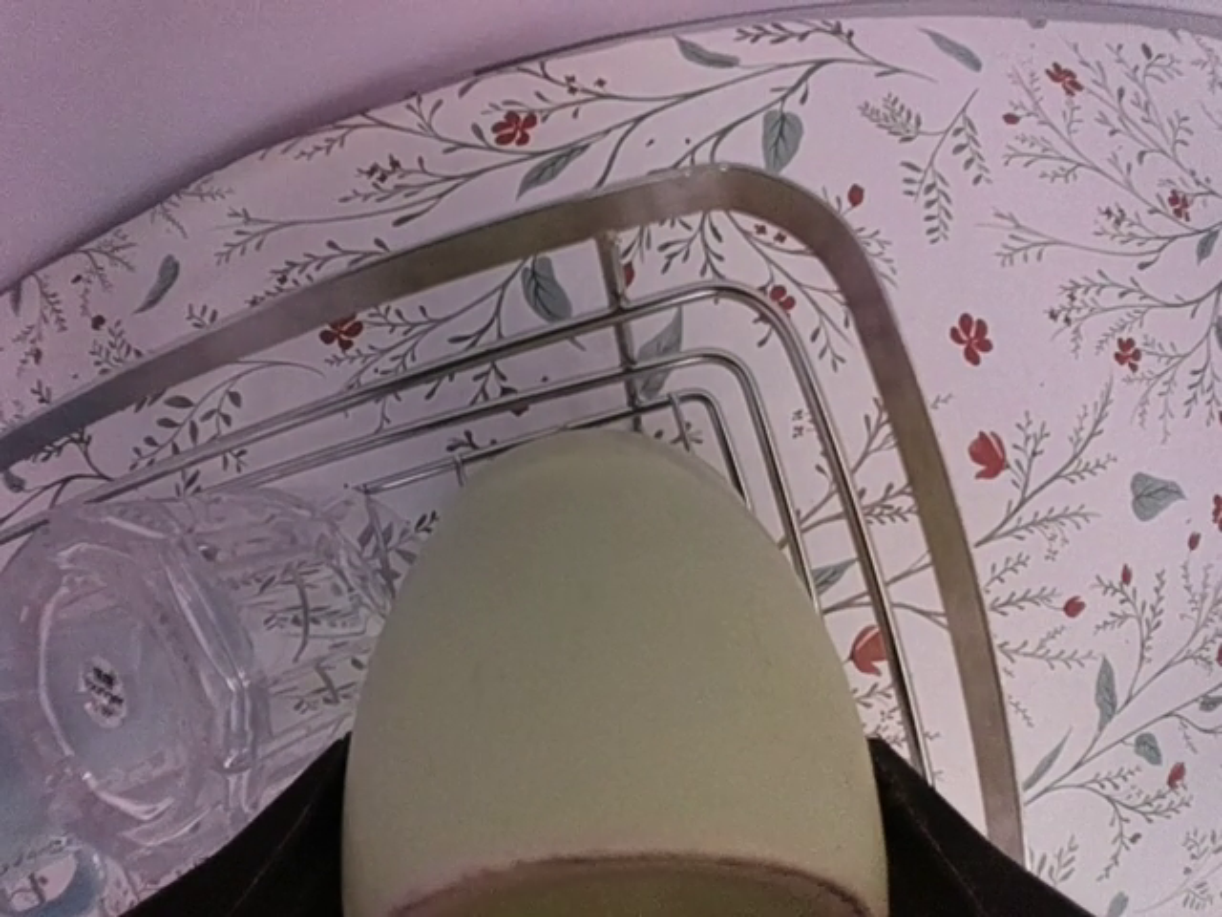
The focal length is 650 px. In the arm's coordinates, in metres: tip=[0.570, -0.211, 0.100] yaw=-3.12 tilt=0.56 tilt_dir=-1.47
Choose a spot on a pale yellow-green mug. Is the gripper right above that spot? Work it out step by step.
Pale yellow-green mug: at (608, 726)
Spot straight below the gripper: (607, 779)
Offset right in the image ≈ 0.001 m
Offset up in the image ≈ 0.019 m
Image right, in the arm's axes = (cos(yaw), sin(yaw)) = (cos(-3.12), sin(-3.12)) = (-1.000, -0.022)
Image up, in the arm's axes = (-sin(yaw), cos(yaw)) = (0.022, -1.000)
Move = offset right × image right + offset up × image up = 0.001 × (-1.000, -0.022) + 0.019 × (0.022, -1.000) = (-0.001, -0.019) m
Target = tip + move = (0.570, -0.211) + (-0.001, -0.019) = (0.569, -0.230) m
Length of the move = √((-0.001)² + (-0.019)²) = 0.019 m
Lined up (within 0.02 m)? 0.019 < 0.02, so yes
